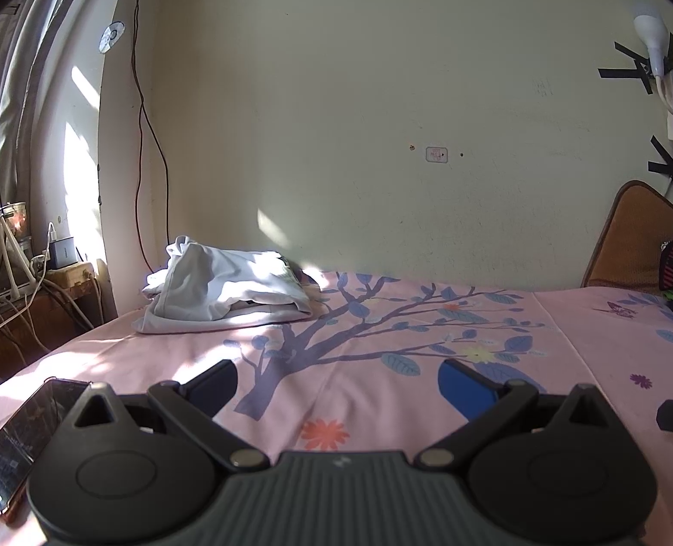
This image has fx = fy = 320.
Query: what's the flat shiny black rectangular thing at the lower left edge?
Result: looks like a smartphone
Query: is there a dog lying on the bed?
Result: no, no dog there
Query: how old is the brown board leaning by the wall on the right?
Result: Can't tell its age from a photo.
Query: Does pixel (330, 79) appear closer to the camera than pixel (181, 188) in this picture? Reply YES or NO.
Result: YES.
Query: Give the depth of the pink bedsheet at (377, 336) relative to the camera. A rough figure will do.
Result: 33 cm.
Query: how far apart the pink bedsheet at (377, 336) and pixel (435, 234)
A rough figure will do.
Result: 23 cm.
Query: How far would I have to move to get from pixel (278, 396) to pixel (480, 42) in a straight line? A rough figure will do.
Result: 57 cm.
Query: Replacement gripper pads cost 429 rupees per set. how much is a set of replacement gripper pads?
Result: 429 rupees
